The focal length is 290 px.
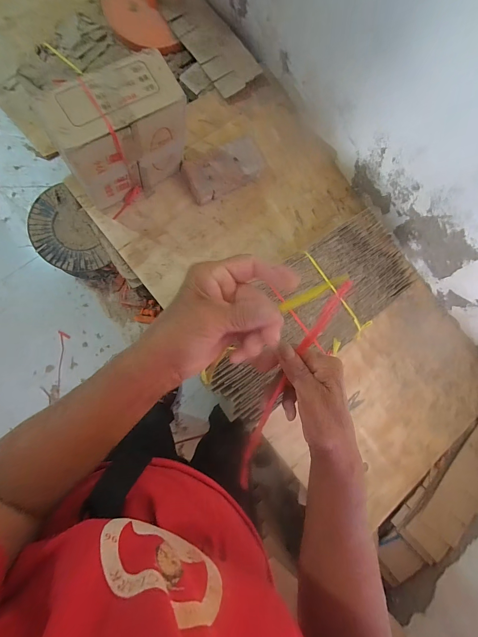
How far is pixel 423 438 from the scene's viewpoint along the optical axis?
934mm

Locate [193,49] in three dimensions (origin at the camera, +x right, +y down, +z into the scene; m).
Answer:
(-0.142, -0.841, 0.901)

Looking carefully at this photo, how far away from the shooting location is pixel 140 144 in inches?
25.35

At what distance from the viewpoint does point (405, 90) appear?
0.680 m

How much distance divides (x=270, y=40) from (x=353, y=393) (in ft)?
3.575

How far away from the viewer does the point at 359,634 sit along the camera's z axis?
24.7cm

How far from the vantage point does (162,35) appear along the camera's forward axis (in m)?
0.924

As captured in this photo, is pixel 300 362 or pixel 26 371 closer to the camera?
pixel 300 362

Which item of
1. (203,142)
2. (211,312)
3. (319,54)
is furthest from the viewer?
(203,142)

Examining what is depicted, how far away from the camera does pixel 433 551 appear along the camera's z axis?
882 mm

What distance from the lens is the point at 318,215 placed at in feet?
3.101

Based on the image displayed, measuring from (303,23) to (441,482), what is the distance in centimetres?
140.3

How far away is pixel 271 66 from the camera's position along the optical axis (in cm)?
89.3

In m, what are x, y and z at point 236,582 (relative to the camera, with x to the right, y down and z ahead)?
(-0.002, 0.220, 0.240)

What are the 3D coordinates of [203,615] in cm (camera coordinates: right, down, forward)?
(-2.2, 18.6, 18.0)

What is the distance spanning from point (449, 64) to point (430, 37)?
0.227ft

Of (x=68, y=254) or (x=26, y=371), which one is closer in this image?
(x=68, y=254)

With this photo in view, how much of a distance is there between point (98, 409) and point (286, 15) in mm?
1063

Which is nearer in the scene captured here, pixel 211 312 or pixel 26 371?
pixel 211 312

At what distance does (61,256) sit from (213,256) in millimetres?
427

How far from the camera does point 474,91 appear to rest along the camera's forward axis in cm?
58.4

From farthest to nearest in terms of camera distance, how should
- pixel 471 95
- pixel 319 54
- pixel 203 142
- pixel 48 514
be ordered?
pixel 203 142, pixel 319 54, pixel 471 95, pixel 48 514

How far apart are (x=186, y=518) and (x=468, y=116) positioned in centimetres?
89.2
